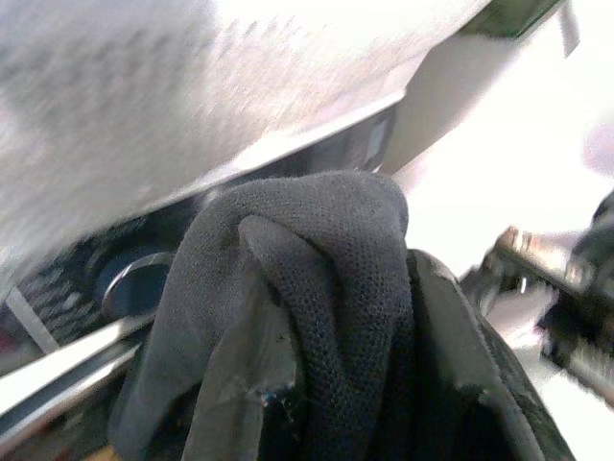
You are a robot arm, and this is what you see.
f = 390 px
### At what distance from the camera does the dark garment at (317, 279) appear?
6.9 centimeters.

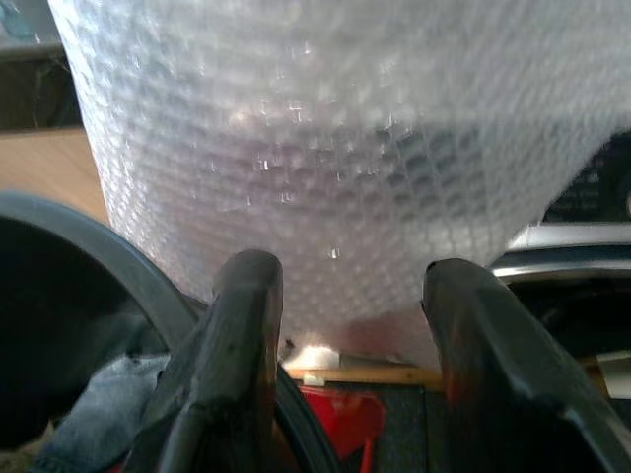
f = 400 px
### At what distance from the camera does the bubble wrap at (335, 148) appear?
12.2 centimeters.

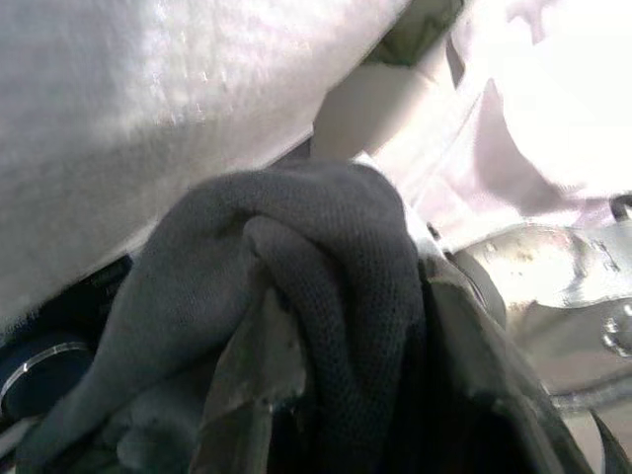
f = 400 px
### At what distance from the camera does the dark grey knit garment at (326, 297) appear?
6.7 centimeters.

